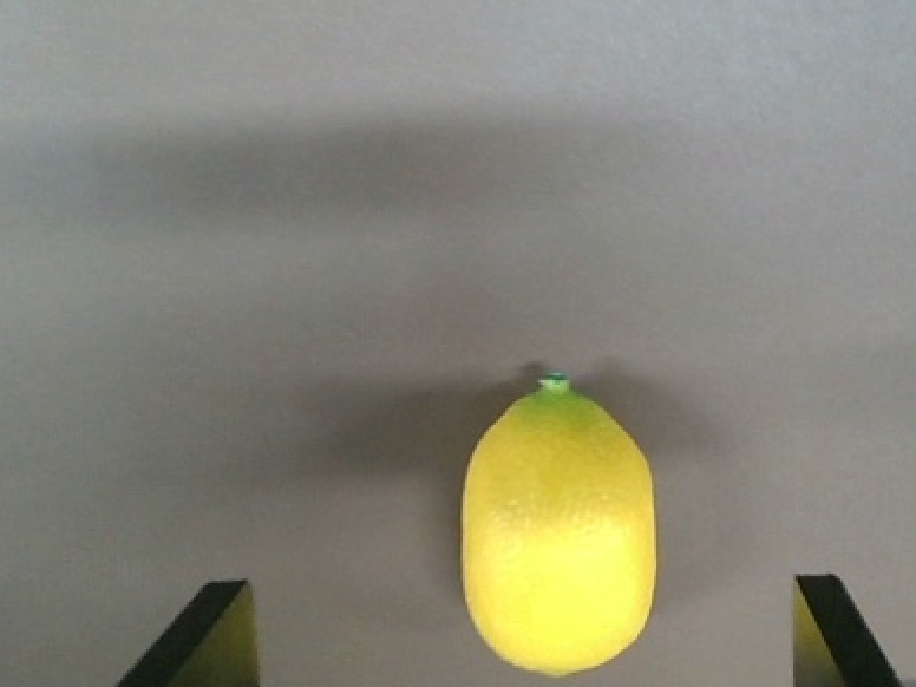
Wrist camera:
<question>Give me the width of the lemon near (x=558, y=511), please. In inches, please.</question>
<answer>Looks like 2.1 inches.</answer>
<question>From where this photo was taken, how far away is the lemon near (x=558, y=511)? In inches, please.</question>
<answer>I'd say 9.5 inches.</answer>
<question>How much length does the lemon near (x=558, y=511) have? In inches, please.</question>
<answer>Best guess, 3.4 inches.</answer>
